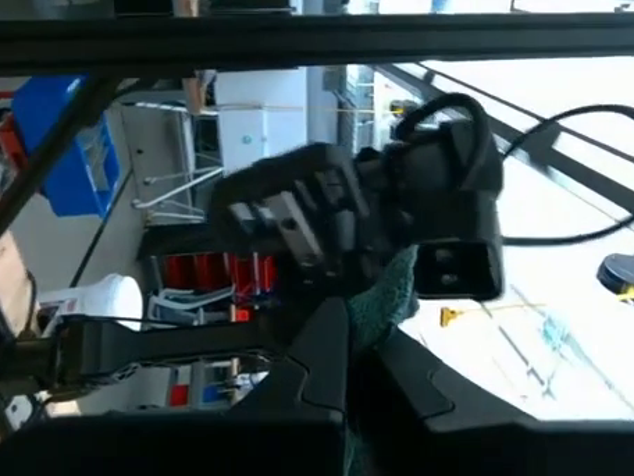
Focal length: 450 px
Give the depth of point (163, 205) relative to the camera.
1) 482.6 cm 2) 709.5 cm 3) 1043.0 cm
1)
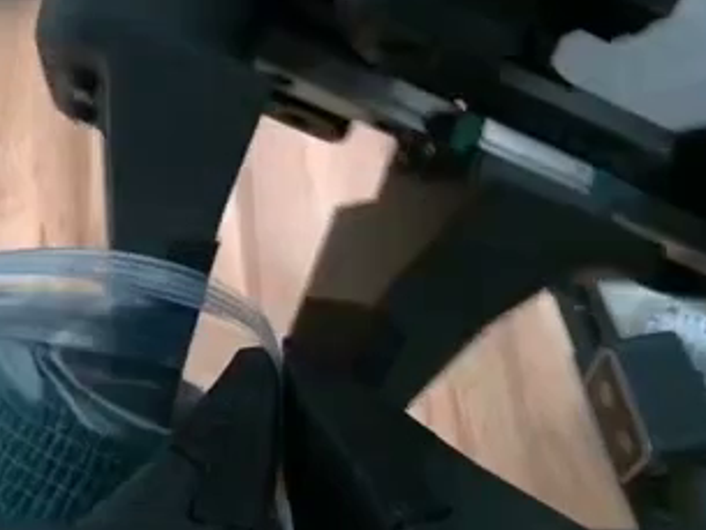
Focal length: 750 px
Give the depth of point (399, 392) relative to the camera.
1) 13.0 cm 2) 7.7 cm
1)
